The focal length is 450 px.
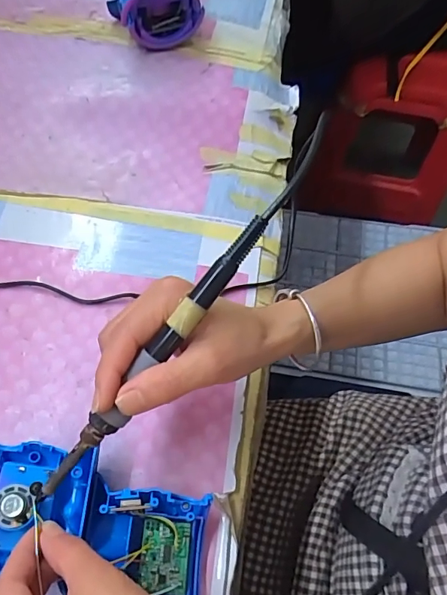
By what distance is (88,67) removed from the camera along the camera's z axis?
510 mm

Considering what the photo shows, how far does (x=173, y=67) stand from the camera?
0.52 metres

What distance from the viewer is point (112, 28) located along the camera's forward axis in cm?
54.9

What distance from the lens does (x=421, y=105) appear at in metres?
1.08

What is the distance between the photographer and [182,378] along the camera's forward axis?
23.6cm

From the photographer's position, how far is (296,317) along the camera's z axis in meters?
0.30

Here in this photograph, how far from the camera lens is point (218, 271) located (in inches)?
9.64

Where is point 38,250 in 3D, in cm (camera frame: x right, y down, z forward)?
(-17.1, -3.9, 40.2)

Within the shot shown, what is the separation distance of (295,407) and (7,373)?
331mm

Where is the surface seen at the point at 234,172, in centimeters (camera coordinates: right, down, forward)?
(0.6, -11.9, 47.6)

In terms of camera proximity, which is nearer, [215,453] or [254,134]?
[215,453]

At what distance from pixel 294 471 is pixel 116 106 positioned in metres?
0.43

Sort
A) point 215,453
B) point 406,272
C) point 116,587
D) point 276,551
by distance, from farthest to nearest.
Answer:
point 276,551, point 406,272, point 215,453, point 116,587

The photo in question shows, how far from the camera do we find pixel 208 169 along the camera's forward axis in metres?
0.47

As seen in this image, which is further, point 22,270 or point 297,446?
point 297,446

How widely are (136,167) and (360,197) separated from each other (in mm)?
894

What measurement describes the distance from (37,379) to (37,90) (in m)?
0.33

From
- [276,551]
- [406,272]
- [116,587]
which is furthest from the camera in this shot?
[276,551]

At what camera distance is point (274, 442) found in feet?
1.66

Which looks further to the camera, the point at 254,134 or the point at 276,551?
the point at 254,134

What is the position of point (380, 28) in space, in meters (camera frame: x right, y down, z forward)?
(0.284, -0.491, 0.960)

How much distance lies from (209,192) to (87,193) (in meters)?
0.12

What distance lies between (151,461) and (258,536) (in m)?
0.20
